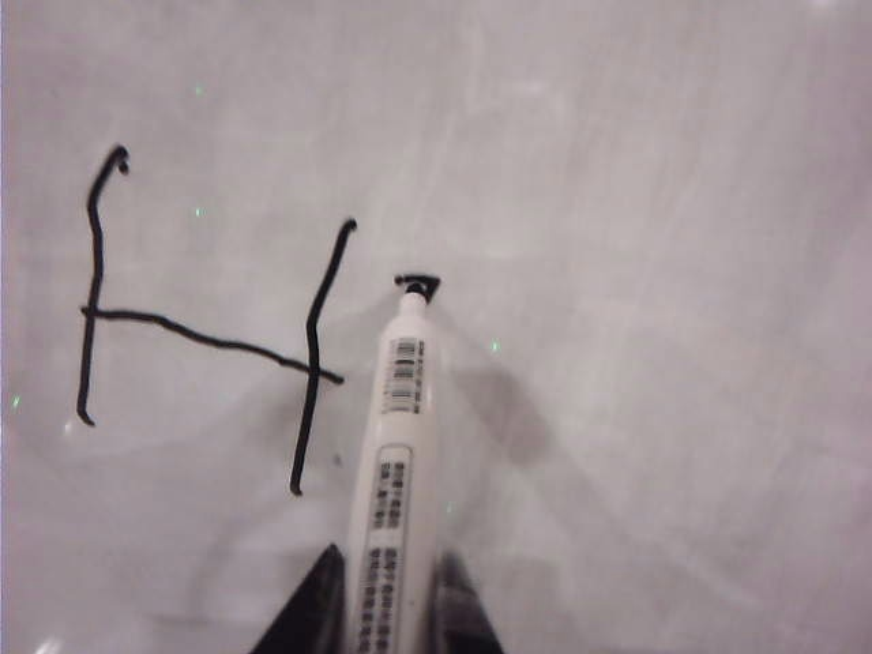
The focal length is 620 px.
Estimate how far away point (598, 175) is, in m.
0.15
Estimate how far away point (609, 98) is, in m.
0.15
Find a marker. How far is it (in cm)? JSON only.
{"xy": [395, 507], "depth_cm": 9.9}
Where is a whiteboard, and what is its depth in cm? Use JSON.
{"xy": [628, 183], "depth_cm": 15.3}
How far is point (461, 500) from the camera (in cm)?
18.6
